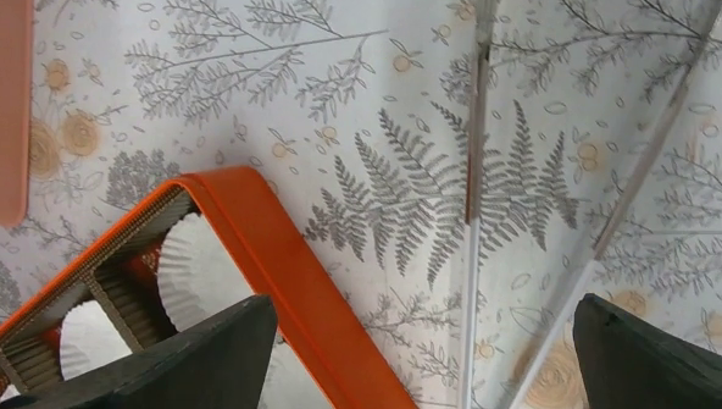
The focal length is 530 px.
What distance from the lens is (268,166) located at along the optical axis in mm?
323

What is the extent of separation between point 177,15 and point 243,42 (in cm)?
4.6

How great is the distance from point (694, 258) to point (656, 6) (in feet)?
0.40

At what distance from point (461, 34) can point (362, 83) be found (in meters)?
0.06

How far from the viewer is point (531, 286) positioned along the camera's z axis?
27.4 centimetres

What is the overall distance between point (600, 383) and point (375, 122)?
202 millimetres

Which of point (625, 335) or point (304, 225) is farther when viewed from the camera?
point (304, 225)

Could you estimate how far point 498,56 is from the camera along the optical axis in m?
0.26

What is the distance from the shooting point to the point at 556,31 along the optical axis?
251 mm

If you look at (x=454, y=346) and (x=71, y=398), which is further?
(x=454, y=346)

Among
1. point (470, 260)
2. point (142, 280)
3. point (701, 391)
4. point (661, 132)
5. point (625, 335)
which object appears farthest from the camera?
point (142, 280)

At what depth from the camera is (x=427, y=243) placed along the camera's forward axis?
0.960 feet

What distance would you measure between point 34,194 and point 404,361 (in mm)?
285

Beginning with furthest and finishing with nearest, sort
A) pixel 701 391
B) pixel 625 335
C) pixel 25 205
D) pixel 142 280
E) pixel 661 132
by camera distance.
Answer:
pixel 25 205
pixel 142 280
pixel 661 132
pixel 625 335
pixel 701 391

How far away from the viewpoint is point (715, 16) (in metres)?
0.22

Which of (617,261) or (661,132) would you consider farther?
(617,261)

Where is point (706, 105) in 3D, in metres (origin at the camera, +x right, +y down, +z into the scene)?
(0.161, -0.046, 0.230)

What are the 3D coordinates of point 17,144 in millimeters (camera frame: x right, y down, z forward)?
(-224, -38, 378)

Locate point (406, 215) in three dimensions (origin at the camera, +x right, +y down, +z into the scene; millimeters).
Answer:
(26, 6, 295)

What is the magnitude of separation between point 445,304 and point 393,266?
0.04 metres

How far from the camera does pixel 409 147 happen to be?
0.946ft

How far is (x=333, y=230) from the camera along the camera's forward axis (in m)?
0.31

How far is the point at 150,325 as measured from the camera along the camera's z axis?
13.34 inches
